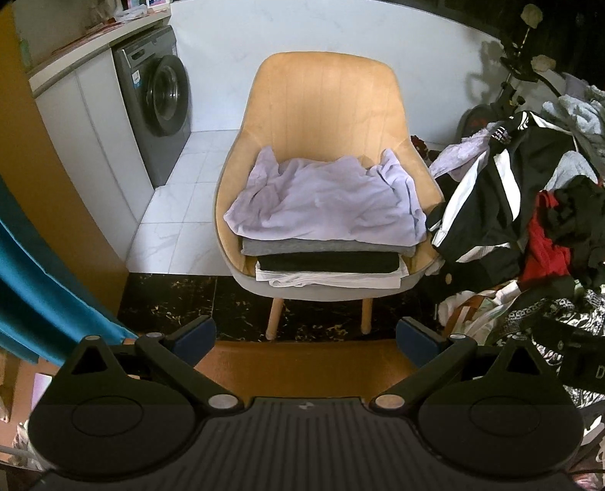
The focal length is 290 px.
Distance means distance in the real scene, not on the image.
How far is the spot at pixel (277, 381) to the spot at pixel (322, 171)? Tell me briefly.
=> Estimated: 28.0 inches.
Give me the depth of the spot at pixel (327, 333). Tell me briefly.
=> Its depth is about 41.5 inches.
what is distance of the spot at pixel (290, 82) to the camera
Tell me briefly.
=> It's about 27.9 inches away.
distance camera the spot at pixel (536, 336)
Tell me briefly.
=> That's 14.3 inches.
what is distance of the spot at pixel (384, 250) to the camera
Tell me briefly.
=> The depth is 25.6 inches.
Tell me the distance between the spot at pixel (536, 336) and the spot at pixel (433, 374). Tell me briefly.
=> My estimate is 19.5 inches.
how far is the spot at pixel (290, 82) from the spot at pixel (327, 333) in real life
Tell me briefly.
=> Best guess: 34.4 inches.
